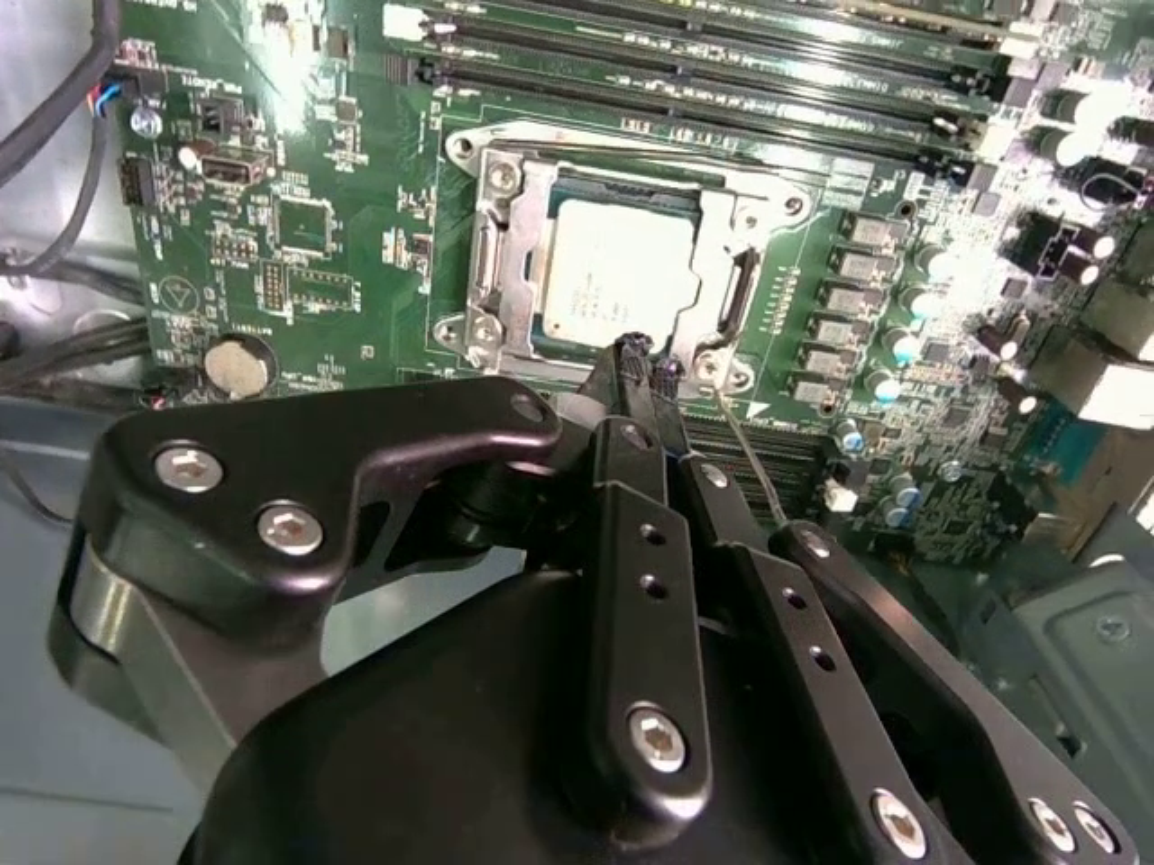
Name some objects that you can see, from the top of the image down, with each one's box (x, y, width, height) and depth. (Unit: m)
- green motherboard: [115, 0, 1039, 560]; 0.205 m
- black RAM slot: [501, 0, 451, 85]; 0.180 m
- black RAM slot: [424, 61, 499, 105]; 0.188 m
- black cable: [41, 261, 103, 44]; 0.234 m
- silver cylindrical capacitor: [900, 287, 43, 32]; 0.208 m
- silver cylindrical capacitor: [884, 328, 37, 38]; 0.215 m
- silver cylindrical capacitor: [866, 368, 36, 36]; 0.222 m
- silver cylindrical capacitor: [833, 418, 31, 36]; 0.232 m
- silver cylindrical capacitor: [889, 472, 32, 36]; 0.242 m
- silver cylindrical capacitor: [878, 497, 33, 31]; 0.247 m

